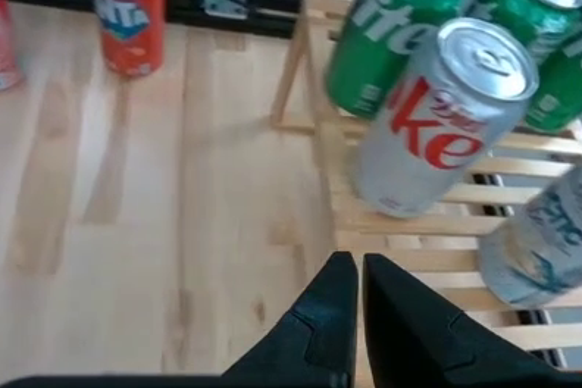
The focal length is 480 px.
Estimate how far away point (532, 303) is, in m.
0.29
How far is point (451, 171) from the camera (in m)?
0.26
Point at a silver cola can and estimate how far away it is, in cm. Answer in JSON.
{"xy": [454, 105], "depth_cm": 22.9}
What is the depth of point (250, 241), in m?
0.47
